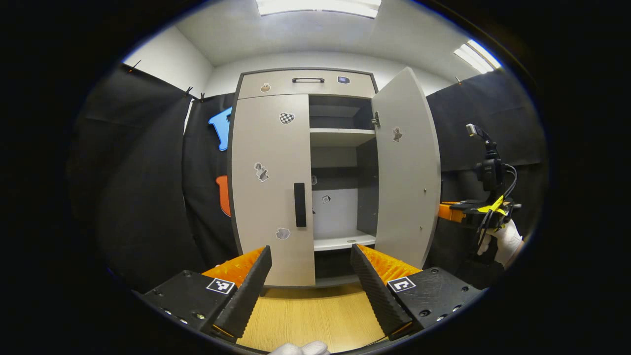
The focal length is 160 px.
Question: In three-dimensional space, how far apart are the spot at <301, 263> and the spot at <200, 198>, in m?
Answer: 0.781 meters

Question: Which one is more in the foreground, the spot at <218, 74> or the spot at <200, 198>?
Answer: the spot at <200, 198>

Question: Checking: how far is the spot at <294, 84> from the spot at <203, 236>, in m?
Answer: 1.132 meters

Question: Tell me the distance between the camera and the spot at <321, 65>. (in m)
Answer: 1.207 meters

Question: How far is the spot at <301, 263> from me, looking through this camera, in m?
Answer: 0.488 meters

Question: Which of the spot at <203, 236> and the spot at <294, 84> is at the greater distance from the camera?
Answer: the spot at <203, 236>

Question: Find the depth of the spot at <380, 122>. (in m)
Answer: 0.442 meters

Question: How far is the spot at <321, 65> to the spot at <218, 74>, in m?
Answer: 1.153 meters

